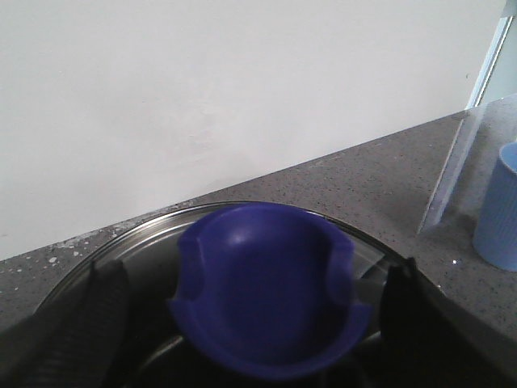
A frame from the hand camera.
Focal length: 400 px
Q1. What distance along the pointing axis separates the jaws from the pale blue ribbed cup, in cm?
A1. 24.1 cm

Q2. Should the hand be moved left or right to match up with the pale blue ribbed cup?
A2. right

